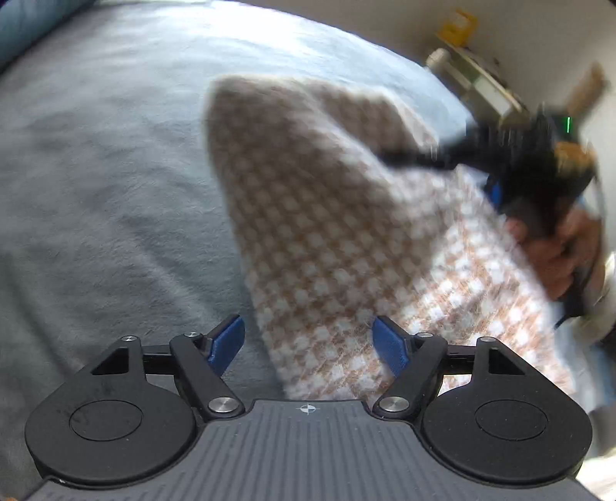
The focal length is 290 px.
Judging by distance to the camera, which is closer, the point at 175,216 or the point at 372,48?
the point at 175,216

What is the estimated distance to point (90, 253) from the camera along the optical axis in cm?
17.6

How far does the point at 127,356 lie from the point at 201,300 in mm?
117

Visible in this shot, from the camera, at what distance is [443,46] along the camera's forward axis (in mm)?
1325

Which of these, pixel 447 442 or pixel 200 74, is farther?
pixel 200 74

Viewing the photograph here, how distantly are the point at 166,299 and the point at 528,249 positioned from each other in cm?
27.0

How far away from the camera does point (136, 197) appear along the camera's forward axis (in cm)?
21.3

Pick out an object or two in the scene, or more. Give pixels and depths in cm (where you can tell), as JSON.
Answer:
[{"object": "cluttered shelf", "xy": [474, 77], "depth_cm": 122.8}, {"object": "grey bedspread", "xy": [96, 193], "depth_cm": 19.9}, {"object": "fuzzy tan-and-white houndstooth sweater", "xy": [327, 216]}]

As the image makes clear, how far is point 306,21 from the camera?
715 mm

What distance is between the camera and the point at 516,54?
120.1 cm

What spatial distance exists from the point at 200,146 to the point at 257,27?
1.649ft

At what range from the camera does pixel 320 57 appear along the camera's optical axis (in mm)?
541

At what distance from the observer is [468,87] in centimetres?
128.5

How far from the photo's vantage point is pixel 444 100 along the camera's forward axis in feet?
2.625

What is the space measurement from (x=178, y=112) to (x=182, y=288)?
219mm

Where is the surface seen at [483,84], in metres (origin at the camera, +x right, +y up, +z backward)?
(0.986, 0.950, -1.194)

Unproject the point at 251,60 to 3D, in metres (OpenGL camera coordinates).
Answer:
(-0.101, 0.336, -0.414)
